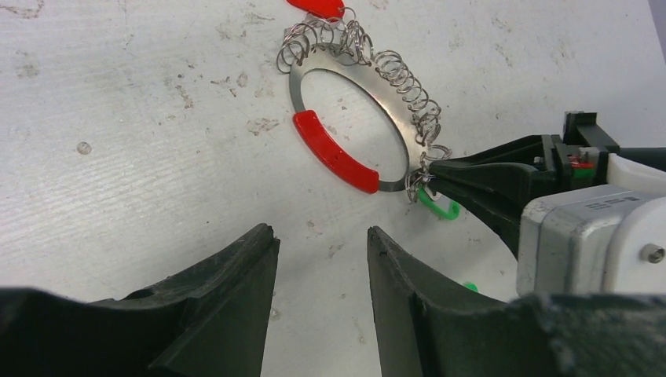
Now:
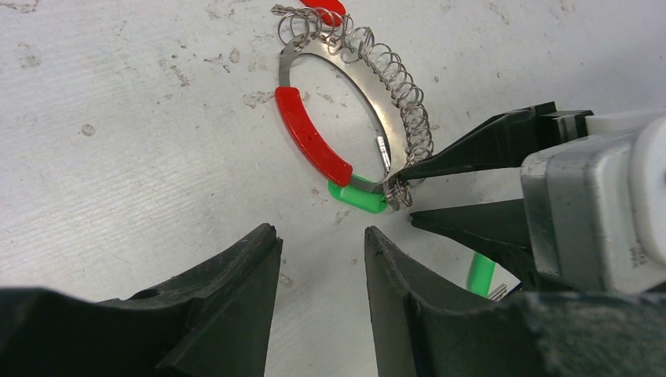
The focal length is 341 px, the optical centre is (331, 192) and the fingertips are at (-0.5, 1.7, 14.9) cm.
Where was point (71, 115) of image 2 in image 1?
[67, 130]
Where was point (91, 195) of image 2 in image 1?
[81, 217]
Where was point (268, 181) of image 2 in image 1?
[267, 211]
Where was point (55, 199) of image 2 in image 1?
[42, 220]
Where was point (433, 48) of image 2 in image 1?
[438, 85]
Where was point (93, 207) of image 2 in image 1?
[82, 230]
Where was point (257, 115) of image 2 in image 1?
[260, 143]
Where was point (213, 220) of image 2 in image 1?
[206, 249]
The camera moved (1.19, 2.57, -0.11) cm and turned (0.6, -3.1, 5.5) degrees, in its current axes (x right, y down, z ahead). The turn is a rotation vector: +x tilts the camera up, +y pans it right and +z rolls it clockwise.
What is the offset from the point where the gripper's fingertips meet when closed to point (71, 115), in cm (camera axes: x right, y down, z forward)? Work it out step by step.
In image 1: (67, 130)
Lens distortion: small
Without the rotation = (67, 130) rotated by (-0.6, 3.1, -5.5) degrees = (91, 160)
Disparity in y = 160 − 115 = 45 px
Pixels from centre = 160 − 192 = -32 px
Depth = (focal length × move down − pixels from centre × move ahead) / disparity = (341 × 2.57 − (-32) × (-0.11)) / 45 = (876.37 − 3.52) / 45 = 872.85 / 45 = 19.4 cm
Right of the camera ≈ -15.0 cm
Down from the camera ≈ -4.5 cm
Offset = (right, down, depth) − fingertips = (-15.0, -4.5, 19.4) − (-0.5, 1.7, 14.9) = (-14.5, -6.2, 4.5) cm
Is that point where the fingertips would close? no
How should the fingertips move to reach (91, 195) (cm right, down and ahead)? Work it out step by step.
In image 1: (81, 217)
Lens distortion: small
Without the rotation = (81, 217) rotated by (-0.6, 3.1, -5.5) degrees = (112, 242)
Disparity in y = 242 − 195 = 47 px
Pixels from centre = 242 − 192 = 50 px
Depth = (focal length × move down − pixels from centre × move ahead) / disparity = (341 × 2.57 − 50 × (-0.11)) / 47 = (876.37 − (-5.5)) / 47 = 881.87 / 47 = 18.8 cm
Right of the camera ≈ -13.4 cm
Down from the camera ≈ 0.2 cm
Offset = (right, down, depth) − fingertips = (-13.4, 0.2, 18.8) − (-0.5, 1.7, 14.9) = (-12.9, -1.5, 3.9) cm
Is that point where the fingertips would close? no
